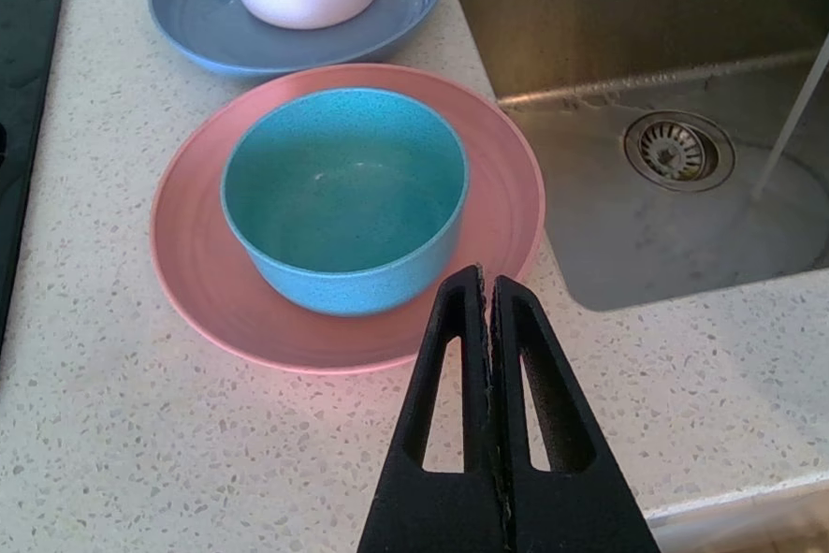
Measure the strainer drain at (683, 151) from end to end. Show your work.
Real size ≈ 11.4 cm
Opposite edges: (624, 137), (733, 164)
Size in the image = √((733 − 624)² + (164 − 137)²) = 112 px
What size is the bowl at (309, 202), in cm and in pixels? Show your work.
Real size ≈ 10.1 cm
Opposite edges: (222, 202), (464, 202)
Size in the image = 464 − 222 = 242 px
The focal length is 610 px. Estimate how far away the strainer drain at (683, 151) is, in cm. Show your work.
Depth = focal length × real size / size in the image = 610 × 11.4 / 112 = 62.1 cm
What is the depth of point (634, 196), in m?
0.613
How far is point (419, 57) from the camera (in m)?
0.396
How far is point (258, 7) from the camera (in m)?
0.386
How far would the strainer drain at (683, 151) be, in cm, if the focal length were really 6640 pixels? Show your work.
Depth = focal length × real size / size in the image = 6640 × 11.4 / 112 = 675.9 cm
